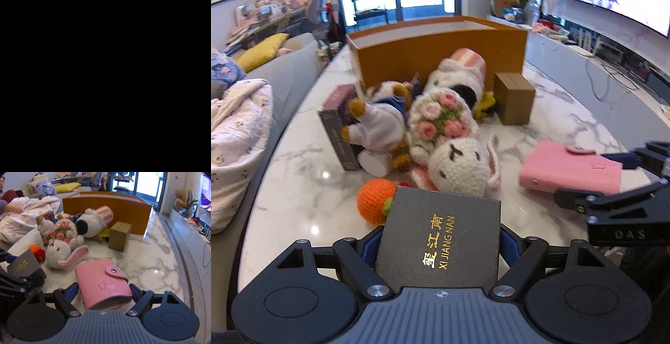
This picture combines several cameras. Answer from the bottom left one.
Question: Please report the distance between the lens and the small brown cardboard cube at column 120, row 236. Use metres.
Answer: approximately 0.226 meters

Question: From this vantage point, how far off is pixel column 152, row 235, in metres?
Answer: approximately 0.340 meters

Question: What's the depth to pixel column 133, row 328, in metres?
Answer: approximately 0.041 meters

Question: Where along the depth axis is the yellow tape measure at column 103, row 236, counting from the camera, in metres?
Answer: approximately 0.272 meters

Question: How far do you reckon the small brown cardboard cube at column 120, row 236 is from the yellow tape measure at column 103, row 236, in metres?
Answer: approximately 0.061 meters

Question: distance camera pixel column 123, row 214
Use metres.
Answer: approximately 0.267 meters

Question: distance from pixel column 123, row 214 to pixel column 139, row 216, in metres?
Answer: approximately 0.050 meters

